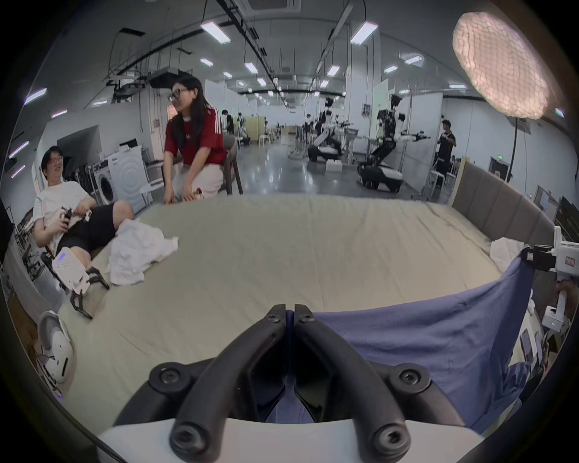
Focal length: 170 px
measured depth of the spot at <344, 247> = 51.6 centimeters.
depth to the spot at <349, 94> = 400.1 centimeters.
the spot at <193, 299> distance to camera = 34.2 centimeters.
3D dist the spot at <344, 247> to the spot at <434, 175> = 330.3 centimeters.
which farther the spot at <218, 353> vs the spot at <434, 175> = The spot at <434, 175>.
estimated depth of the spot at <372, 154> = 224.6 centimeters.
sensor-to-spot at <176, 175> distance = 94.6 centimeters.
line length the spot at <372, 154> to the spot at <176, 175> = 254.1 centimeters.
